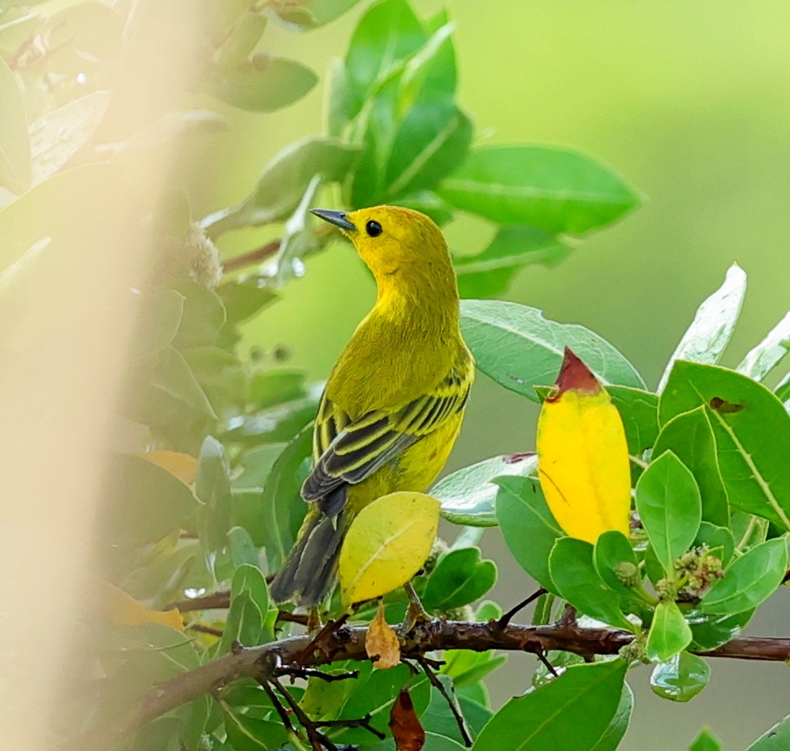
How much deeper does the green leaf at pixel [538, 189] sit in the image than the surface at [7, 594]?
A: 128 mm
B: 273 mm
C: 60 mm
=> A
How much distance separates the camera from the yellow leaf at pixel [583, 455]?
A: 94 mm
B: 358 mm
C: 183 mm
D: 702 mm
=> B
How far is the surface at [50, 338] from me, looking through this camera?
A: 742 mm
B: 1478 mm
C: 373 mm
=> C
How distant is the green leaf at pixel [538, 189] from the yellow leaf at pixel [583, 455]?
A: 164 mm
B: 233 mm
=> A
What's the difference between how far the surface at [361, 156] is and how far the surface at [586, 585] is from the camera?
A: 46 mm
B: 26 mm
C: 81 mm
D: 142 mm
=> D
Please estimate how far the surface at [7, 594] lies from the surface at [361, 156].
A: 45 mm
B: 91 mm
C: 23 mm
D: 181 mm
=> D
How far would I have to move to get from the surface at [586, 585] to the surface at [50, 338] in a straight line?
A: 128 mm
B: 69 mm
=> A
